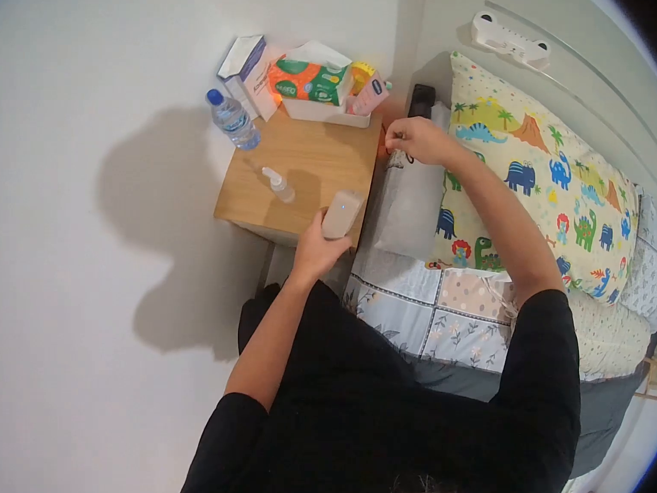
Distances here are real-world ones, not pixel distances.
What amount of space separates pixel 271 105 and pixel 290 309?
0.570m

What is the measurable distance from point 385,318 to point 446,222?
30.2 cm

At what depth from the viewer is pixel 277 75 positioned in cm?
52.6

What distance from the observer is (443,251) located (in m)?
0.456

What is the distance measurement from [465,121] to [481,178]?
13.1 centimetres

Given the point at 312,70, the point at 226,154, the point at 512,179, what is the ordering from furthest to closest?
the point at 226,154 > the point at 312,70 > the point at 512,179

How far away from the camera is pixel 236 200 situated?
25.88 inches

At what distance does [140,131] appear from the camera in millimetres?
386

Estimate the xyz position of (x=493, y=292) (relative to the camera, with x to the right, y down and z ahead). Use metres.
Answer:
(0.436, 0.112, 0.582)

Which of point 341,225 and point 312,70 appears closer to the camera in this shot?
point 341,225

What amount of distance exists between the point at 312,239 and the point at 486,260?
325mm

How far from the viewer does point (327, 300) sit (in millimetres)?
696

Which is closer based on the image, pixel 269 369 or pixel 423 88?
pixel 269 369

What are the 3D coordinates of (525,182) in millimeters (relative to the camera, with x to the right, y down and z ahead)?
(332, -110, 340)

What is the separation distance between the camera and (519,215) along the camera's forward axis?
1.020ft

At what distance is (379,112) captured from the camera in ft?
2.216

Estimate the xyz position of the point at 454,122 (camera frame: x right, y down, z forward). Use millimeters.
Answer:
(239, -230, 409)

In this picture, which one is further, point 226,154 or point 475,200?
point 226,154

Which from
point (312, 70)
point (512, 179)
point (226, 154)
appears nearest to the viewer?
point (512, 179)

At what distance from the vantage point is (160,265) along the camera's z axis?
0.488 meters

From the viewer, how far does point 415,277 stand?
616 mm

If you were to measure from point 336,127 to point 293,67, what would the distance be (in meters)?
0.215

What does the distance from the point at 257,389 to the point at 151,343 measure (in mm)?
316
